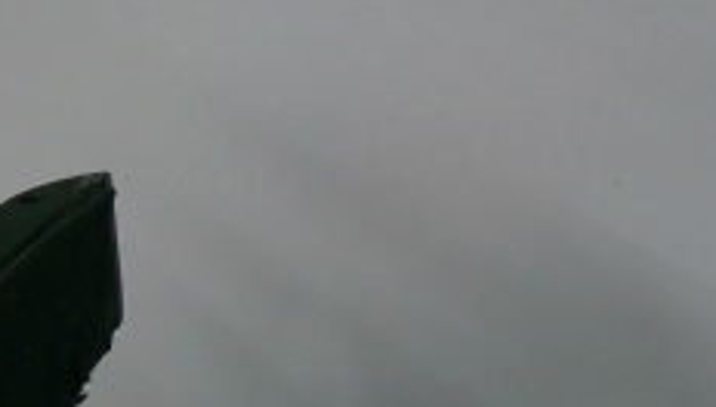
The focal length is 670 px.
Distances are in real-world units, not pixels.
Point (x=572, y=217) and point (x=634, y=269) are 2.0 cm apart.
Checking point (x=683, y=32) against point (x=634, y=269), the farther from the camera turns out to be point (x=683, y=32).
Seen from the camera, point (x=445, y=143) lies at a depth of 18.7 cm.
